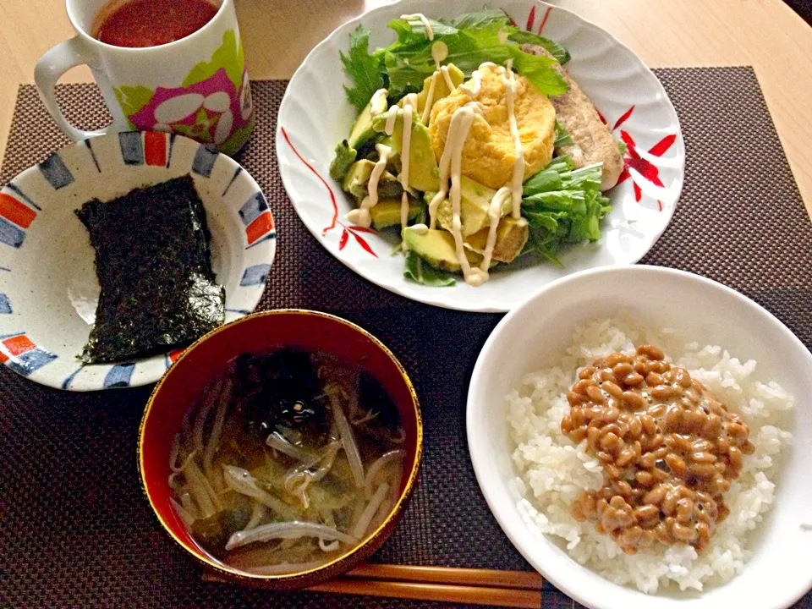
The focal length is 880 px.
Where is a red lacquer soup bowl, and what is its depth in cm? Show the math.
Pixel: (217, 363)
Opposite edges: (139, 459), (408, 378)
Size in the image = √((408 − 139)² + (459 − 378)²) = 281 px
Real size ≈ 12.1 cm
Distance = focal length × real size / size in the image = 880 × 12.1 / 281 = 37.9 cm
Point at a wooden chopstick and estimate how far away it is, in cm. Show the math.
Pixel: (451, 576)
Opposite edges: (344, 574), (542, 581)
Size in the image = √((542 − 344)² + (581 − 574)²) = 198 px
Real size ≈ 8.8 cm
Distance = focal length × real size / size in the image = 880 × 8.8 / 198 = 39.1 cm
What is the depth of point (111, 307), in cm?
43.0
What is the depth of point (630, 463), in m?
0.377
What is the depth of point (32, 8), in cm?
58.8
